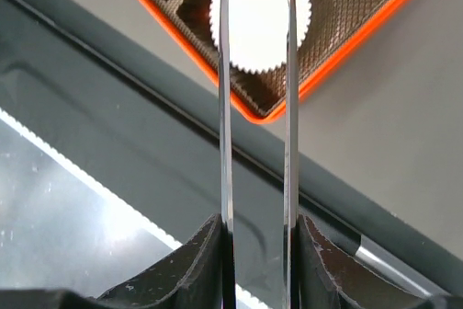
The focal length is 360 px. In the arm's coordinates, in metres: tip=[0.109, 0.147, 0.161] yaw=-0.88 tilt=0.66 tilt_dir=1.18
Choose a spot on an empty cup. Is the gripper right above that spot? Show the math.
Empty cup: at (257, 25)
Spot straight below the gripper: (330, 142)
Offset right in the image ~ -0.049 m
Offset up in the image ~ 0.086 m
Image right, in the arm's axes = (cos(yaw), sin(yaw)) = (cos(-0.88), sin(-0.88)) = (0.637, -0.771)
Image up, in the arm's axes = (-sin(yaw), cos(yaw)) = (0.771, 0.637)
Move = offset right * image right + offset up * image up = -0.049 * (0.637, -0.771) + 0.086 * (0.771, 0.637) = (0.035, 0.093) m
New position = tip + move = (0.109, 0.147) + (0.035, 0.093) = (0.144, 0.240) m
Distance to move = sqrt(0.035**2 + 0.093**2) = 0.099 m
Lined up (within 0.02 m)? 0.099 >= 0.02, so no
